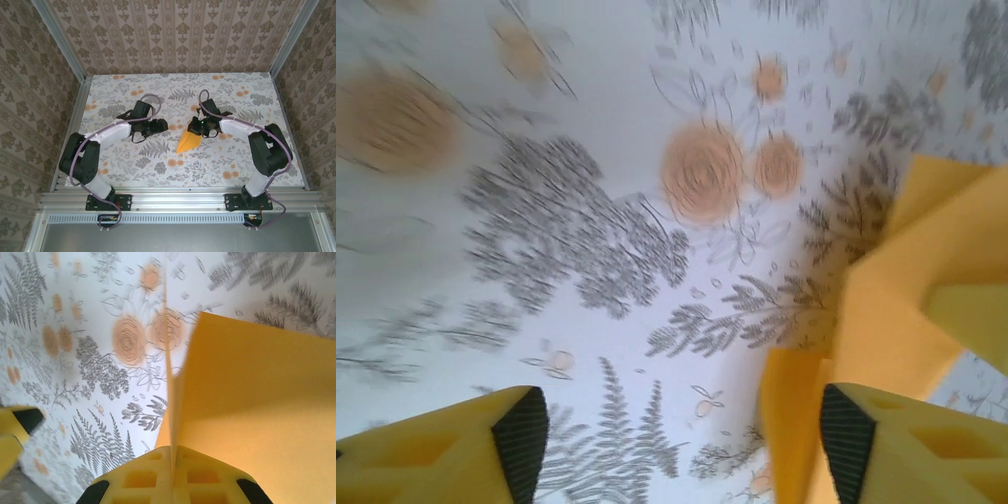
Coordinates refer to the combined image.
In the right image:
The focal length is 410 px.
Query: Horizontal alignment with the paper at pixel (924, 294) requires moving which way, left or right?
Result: Right, that's it.
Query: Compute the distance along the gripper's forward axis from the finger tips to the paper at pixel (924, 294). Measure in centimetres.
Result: That'd be 7.7 centimetres.
